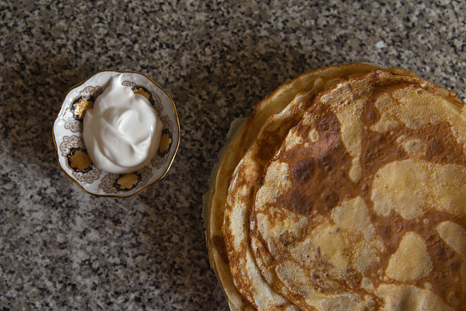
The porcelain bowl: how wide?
~10.3 centimeters
